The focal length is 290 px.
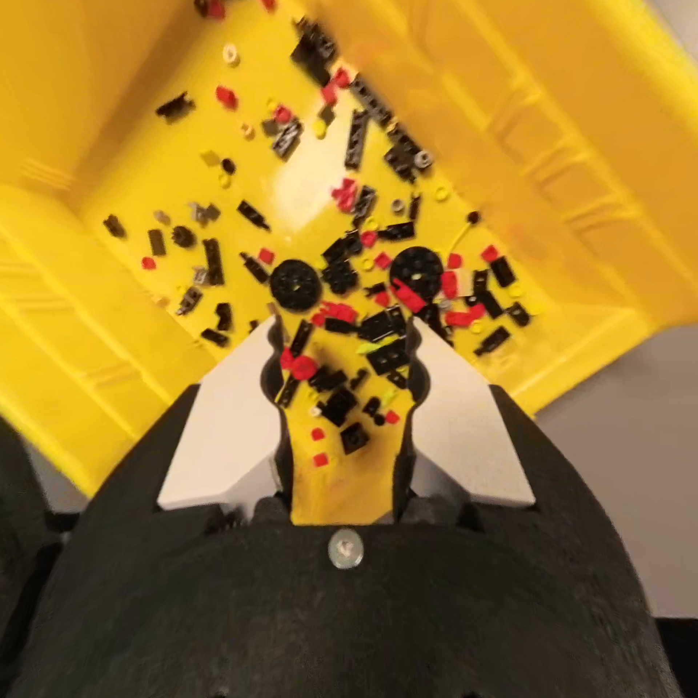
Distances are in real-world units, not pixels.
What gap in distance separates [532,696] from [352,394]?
0.16 m

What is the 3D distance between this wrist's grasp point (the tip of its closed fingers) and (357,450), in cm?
9.8

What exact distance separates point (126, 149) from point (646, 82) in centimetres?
24.4

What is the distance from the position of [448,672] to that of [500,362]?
5.81 inches

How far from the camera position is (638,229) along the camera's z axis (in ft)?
0.31

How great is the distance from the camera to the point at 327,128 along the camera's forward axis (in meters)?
0.17

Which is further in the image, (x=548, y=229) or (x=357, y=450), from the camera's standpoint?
(x=357, y=450)

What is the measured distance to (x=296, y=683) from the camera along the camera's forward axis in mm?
37

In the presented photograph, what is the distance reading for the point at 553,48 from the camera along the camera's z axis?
77 millimetres

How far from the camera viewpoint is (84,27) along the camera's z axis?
0.14 meters

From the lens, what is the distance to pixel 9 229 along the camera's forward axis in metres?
0.15

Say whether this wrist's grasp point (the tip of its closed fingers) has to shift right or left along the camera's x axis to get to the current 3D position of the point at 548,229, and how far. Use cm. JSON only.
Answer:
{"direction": "right", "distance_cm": 8.7}

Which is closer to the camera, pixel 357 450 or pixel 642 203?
pixel 642 203

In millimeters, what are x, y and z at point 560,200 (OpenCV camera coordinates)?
(80, -57, 111)

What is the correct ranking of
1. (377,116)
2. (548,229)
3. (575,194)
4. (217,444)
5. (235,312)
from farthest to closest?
1. (235,312)
2. (377,116)
3. (548,229)
4. (575,194)
5. (217,444)

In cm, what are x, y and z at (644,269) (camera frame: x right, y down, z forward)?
(10.5, -2.8, 10.4)

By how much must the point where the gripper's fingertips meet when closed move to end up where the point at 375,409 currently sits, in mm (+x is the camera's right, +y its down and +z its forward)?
(17, 54, 38)

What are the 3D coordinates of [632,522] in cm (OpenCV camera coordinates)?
(18.3, 11.2, 18.9)

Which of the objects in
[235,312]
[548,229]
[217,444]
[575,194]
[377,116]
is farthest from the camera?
[235,312]

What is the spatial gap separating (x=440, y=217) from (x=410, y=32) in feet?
0.25

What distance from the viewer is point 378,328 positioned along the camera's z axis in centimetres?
18.0

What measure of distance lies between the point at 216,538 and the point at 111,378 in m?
0.13

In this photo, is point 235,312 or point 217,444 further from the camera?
point 235,312

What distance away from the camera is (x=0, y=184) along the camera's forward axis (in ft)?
0.54

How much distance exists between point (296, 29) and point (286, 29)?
0.01 metres

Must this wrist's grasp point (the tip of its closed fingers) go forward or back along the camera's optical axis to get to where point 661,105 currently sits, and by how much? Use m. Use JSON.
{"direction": "back", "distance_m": 0.084}

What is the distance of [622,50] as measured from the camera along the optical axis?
0.218ft
